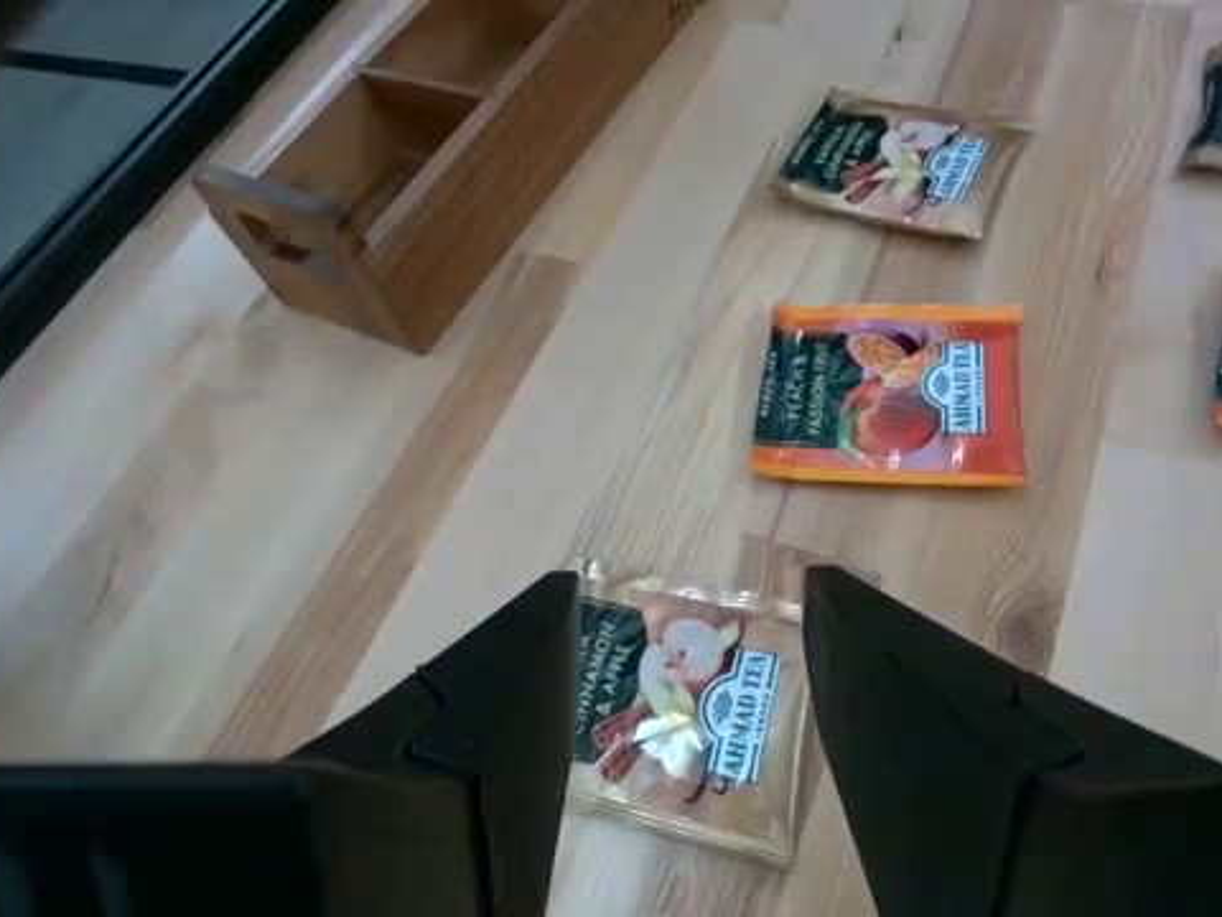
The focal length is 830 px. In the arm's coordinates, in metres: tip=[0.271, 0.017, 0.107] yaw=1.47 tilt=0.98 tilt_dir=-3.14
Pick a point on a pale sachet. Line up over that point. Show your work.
Pale sachet: at (683, 719)
Spot straight below the gripper: (738, 808)
Offset right in the picture: about -0.012 m
Offset up in the picture: about 0.022 m
Picture right, in the arm's axes = (cos(yaw), sin(yaw)) = (cos(1.47), sin(1.47)) = (0.101, 0.995)
Picture up, in the arm's axes = (-sin(yaw), cos(yaw)) = (-0.995, 0.101)
Move = offset right * picture right + offset up * picture up = -0.012 * (0.101, 0.995) + 0.022 * (-0.995, 0.101) = (-0.023, -0.010) m
Goal = tip + move = (0.271, 0.017) + (-0.023, -0.010) = (0.248, 0.007) m
Length of the move = sqrt((-0.023)^2 + (-0.010)^2) = 0.025 m
Already lined up (within 0.02 m)? 0.025 >= 0.02, so no
